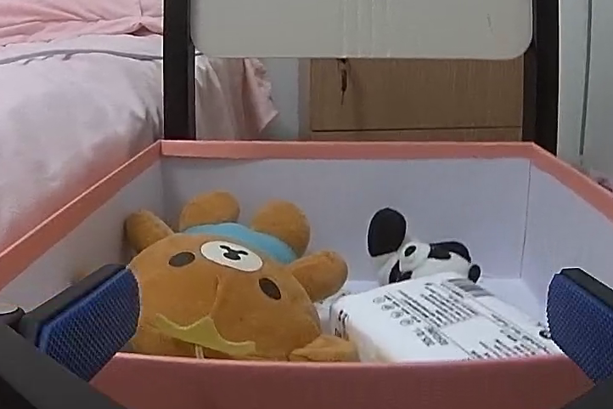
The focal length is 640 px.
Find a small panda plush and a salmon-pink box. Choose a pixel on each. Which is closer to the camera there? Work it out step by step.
Small panda plush: at (401, 257), depth ≈ 41.5 cm
Salmon-pink box: at (528, 215), depth ≈ 48.4 cm
Comparison: 41.5 < 48.4
Closer to the camera: small panda plush
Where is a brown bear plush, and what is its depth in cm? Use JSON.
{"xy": [227, 287], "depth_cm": 29.9}
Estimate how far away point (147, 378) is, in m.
0.166
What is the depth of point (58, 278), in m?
0.289
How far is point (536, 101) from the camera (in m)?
0.535
